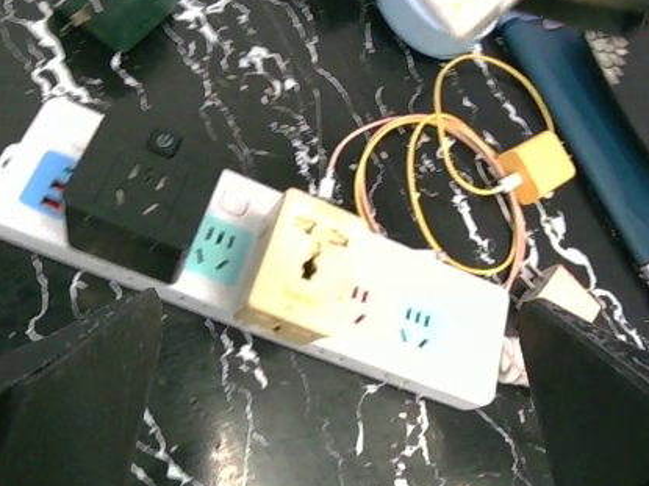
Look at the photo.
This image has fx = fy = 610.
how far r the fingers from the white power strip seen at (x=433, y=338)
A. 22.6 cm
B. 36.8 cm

A.

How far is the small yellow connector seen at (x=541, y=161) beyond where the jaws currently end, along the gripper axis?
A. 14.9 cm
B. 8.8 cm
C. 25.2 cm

C.

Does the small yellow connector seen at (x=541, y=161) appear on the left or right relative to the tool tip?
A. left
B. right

B.

